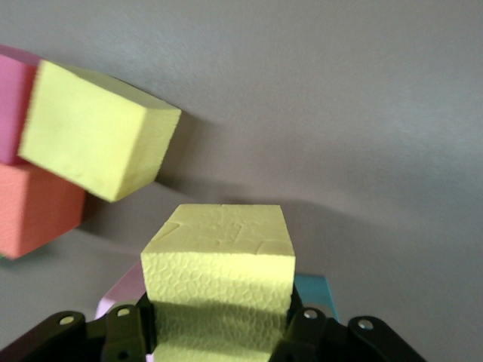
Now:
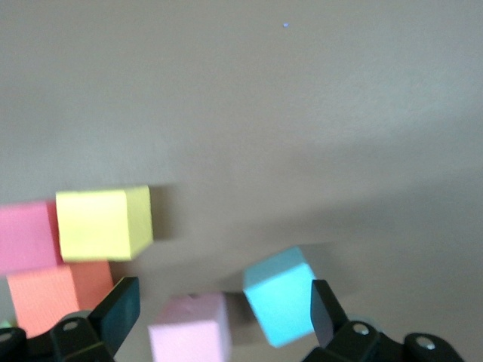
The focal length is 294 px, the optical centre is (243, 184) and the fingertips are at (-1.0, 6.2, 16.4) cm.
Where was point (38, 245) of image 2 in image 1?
out of view
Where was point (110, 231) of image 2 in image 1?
[100, 153]
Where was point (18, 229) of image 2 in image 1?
out of view
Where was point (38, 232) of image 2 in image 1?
out of view
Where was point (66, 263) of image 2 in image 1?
[24, 161]
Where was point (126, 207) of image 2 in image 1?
[137, 132]
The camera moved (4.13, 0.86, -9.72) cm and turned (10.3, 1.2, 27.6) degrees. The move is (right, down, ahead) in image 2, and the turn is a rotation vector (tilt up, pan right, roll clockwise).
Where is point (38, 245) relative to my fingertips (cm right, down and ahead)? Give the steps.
Match in image 1: out of view, so can't triangulate
Depth by eye ≈ 25.9 cm
Right of the camera ≈ -18.3 cm
Down from the camera ≈ 5.5 cm
Offset = (right, down, depth) − fingertips = (-18.3, 5.5, 25.9) − (-1.0, 6.2, 16.4) = (-17.3, -0.7, 9.5) cm
Between the fingers? no
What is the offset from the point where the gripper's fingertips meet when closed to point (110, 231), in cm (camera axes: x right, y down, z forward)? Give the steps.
Match in image 1: (100, 153)
Lens distortion: small
With the camera's turn undone = (100, 153) rotated by (-10.3, -1.2, -27.6) degrees = (104, 277)
Shift in y = 277 − 231 = 46 px
Pixels from centre = 277 − 184 = 93 px
Depth = (focal length × move down − pixels from centre × move ahead) ÷ shift = (294 × 0.86 − 93 × (-9.72)) ÷ 46 = (252.84 − (-903.96)) ÷ 46 = 1156.8 ÷ 46 = 25.1 cm
Right of the camera = (x − centre x) × depth ÷ focal length = (110 − 243) × 25.1 ÷ 294 = -11.4 cm
Down from the camera = (y − centre y) × depth ÷ focal length = (231 − 184) × 25.1 ÷ 294 = 4.0 cm
Offset = (right, down, depth) − fingertips = (-11.4, 4.0, 25.1) − (-1.0, 6.2, 16.4) = (-10.4, -2.2, 8.7) cm
Between the fingers? no
